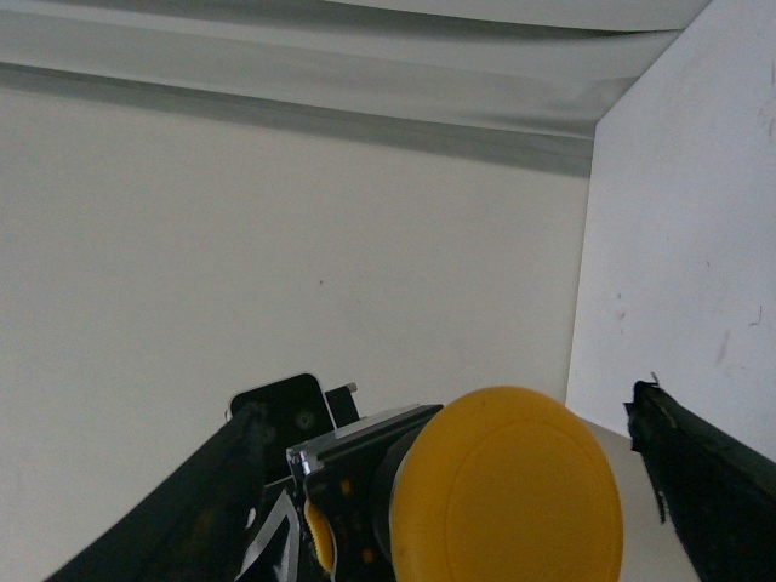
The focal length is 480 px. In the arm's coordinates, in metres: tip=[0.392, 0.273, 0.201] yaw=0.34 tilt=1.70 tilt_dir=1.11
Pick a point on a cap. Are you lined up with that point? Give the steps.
Cap: at (506, 492)
Spot straight below the gripper: right of the picture
Gap right in the picture ≈ -0.012 m
Gap up in the picture ≈ -0.026 m
Picture right, in the arm's axes = (cos(yaw), sin(yaw)) = (cos(0.34), sin(0.34)) = (0.943, 0.333)
Picture up, in the arm's axes = (-sin(yaw), cos(yaw)) = (-0.333, 0.943)
Move = gap right × picture right + gap up × picture up = -0.012 × (0.943, 0.333) + (-0.026) × (-0.333, 0.943) = (-0.003, -0.029) m
New position = tip + move = (0.392, 0.273) + (-0.003, -0.029) = (0.389, 0.244) m
Length of the move = √((-0.003)² + (-0.029)²) = 0.029 m
Lined up (within 0.02 m)? 0.029 ≥ 0.02, so no
